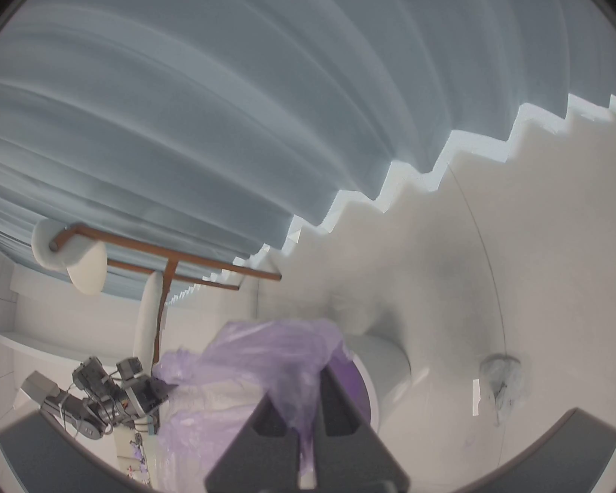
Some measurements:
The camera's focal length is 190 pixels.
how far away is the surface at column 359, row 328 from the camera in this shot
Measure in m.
0.450 m.
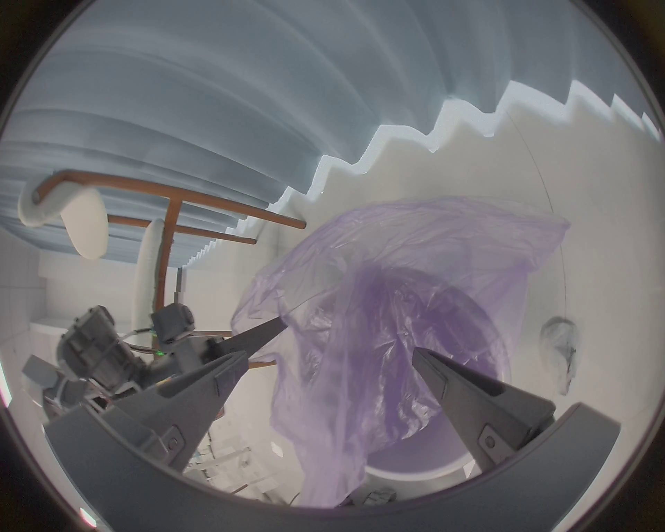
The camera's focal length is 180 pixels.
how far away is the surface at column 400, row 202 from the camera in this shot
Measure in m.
0.378 m.
